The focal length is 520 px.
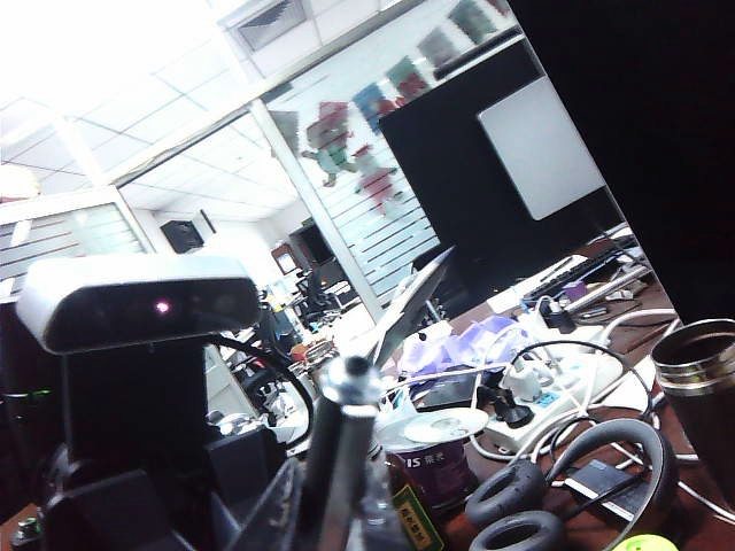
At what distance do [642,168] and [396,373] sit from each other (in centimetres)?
70.9

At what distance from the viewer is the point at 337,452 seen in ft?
0.292

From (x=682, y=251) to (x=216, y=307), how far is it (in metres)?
0.452

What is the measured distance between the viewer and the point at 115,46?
2.909 metres

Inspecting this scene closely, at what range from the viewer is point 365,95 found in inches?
113.89

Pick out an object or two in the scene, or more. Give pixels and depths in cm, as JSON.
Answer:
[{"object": "silver-tipped pen", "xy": [341, 441], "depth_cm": 8.9}, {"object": "cluttered desk", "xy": [626, 522], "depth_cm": 48.5}]

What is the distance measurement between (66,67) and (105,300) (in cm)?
339.4

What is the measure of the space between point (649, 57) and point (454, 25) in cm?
257.9

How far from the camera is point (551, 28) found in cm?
47.1

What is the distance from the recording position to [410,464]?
0.677 metres

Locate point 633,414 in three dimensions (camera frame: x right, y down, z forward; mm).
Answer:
(328, 179, 665)

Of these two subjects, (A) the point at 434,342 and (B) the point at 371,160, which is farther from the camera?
(B) the point at 371,160

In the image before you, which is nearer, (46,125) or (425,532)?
(425,532)

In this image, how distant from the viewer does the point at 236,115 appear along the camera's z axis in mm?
3061

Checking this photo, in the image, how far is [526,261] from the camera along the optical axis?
1055 mm

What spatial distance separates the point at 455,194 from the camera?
105.3 cm

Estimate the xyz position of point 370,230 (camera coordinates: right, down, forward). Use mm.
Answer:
(-22, -253, 3028)

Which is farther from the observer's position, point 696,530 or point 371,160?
point 371,160
